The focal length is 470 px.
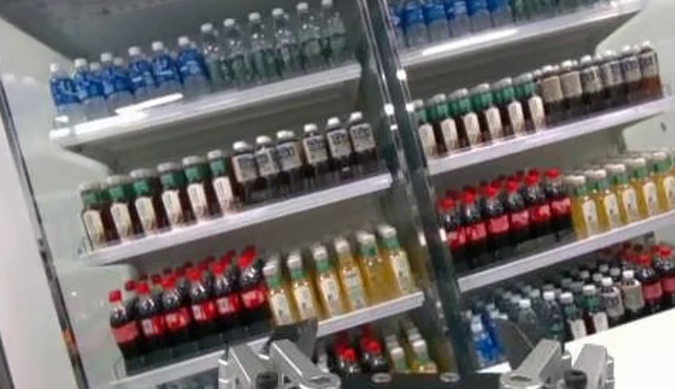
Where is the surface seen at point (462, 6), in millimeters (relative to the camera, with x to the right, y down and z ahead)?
(388, -576, 1434)

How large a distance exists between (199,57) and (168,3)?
21.1cm

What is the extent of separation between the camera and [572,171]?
1.603m

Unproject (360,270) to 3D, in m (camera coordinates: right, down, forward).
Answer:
(0.073, 0.229, 1.399)

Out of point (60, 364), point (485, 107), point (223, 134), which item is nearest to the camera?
point (485, 107)

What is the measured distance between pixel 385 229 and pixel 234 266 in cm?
45.9

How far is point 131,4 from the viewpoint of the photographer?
144.7cm

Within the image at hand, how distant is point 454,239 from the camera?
1384mm

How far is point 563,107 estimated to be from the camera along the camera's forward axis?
146.0 cm

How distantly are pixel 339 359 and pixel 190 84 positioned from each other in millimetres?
924

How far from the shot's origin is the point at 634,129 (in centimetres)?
168.9

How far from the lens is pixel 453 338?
126.6 cm

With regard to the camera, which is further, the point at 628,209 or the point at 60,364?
the point at 60,364

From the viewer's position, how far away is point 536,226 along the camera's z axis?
1407 millimetres

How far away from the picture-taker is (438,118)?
143.6cm

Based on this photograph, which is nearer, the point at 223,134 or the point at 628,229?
the point at 628,229

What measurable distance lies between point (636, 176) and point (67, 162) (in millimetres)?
1744

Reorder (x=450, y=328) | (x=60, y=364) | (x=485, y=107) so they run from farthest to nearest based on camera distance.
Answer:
1. (x=60, y=364)
2. (x=485, y=107)
3. (x=450, y=328)

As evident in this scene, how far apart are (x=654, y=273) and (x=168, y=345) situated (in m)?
1.494

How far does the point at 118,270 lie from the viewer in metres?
1.579

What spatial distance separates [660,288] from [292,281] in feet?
3.772

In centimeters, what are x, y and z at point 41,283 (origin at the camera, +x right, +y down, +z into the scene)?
(-116.3, 35.3, 192.5)

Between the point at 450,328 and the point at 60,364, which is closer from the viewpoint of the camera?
the point at 450,328
